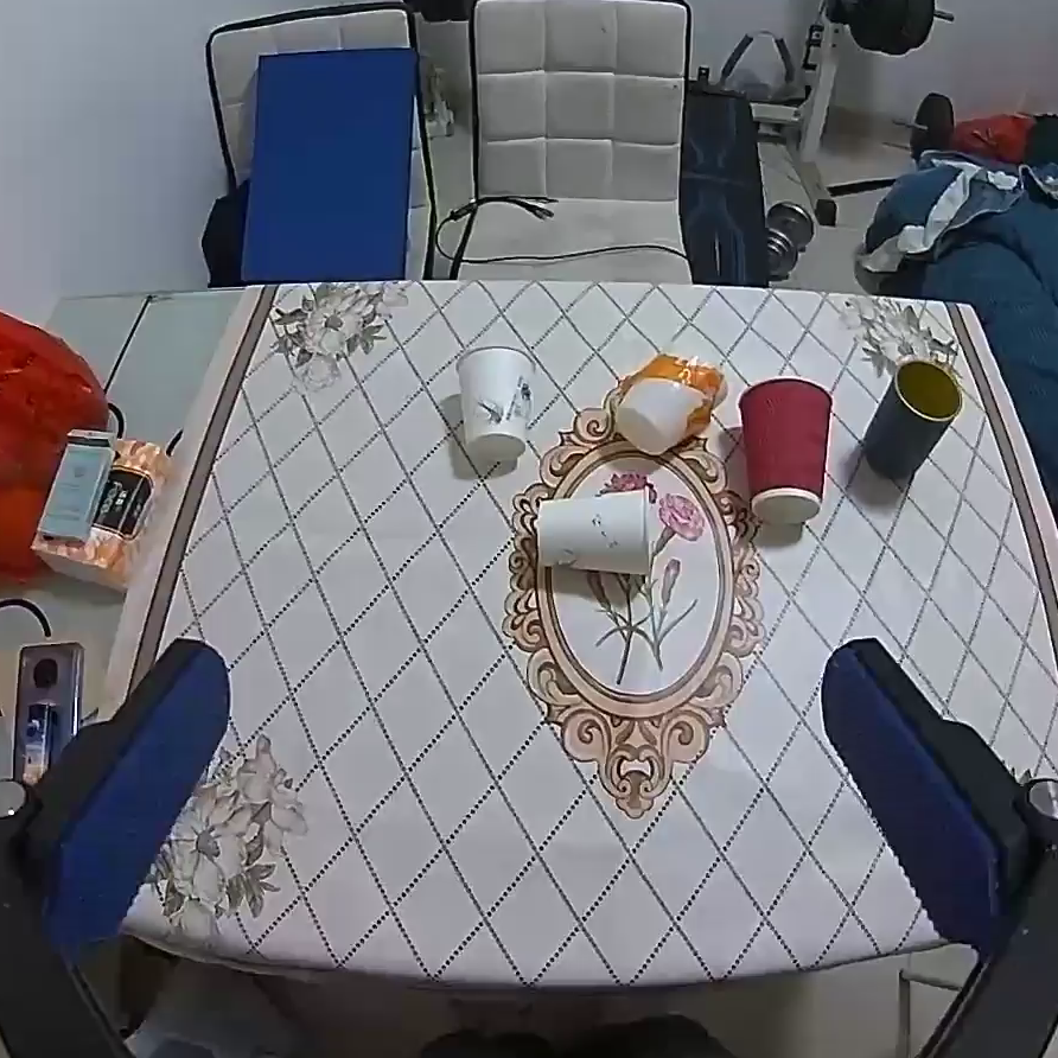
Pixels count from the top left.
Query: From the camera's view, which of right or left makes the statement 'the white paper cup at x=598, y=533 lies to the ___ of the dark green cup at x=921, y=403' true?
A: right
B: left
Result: B
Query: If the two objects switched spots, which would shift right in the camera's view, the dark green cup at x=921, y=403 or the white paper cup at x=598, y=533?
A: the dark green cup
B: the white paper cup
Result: B
